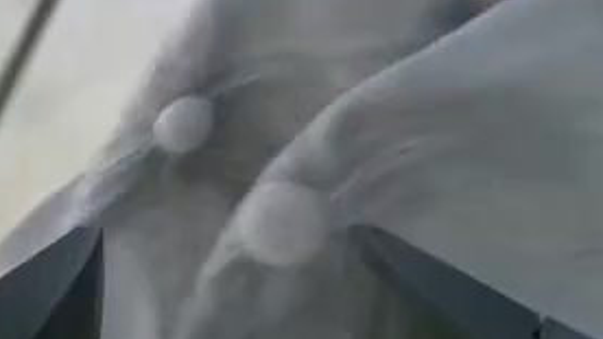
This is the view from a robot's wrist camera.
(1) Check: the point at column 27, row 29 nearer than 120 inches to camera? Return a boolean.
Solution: true
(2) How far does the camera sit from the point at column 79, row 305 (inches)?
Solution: 3.3 inches
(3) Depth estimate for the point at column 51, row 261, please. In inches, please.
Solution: 3.4 inches
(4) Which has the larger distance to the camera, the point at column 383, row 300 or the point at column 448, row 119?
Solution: the point at column 448, row 119
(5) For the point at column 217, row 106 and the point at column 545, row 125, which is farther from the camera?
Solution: the point at column 217, row 106
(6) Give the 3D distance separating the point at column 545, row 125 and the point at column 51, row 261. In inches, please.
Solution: 3.9 inches
